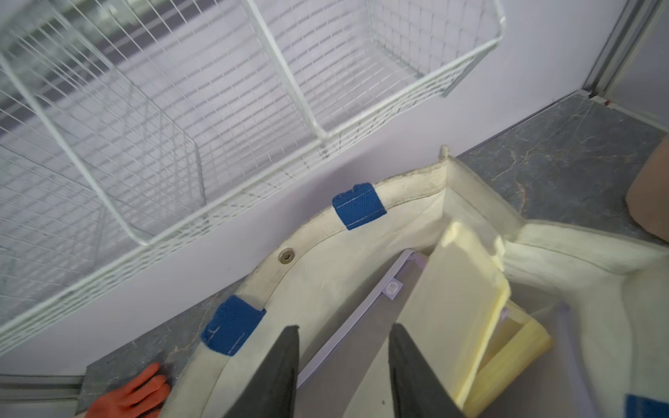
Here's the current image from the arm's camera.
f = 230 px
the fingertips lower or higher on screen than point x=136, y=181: Lower.
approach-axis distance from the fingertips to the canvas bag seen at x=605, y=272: 4.6 centimeters.
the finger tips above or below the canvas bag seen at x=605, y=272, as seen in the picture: Below.
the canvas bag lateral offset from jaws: 16.1 centimeters right.
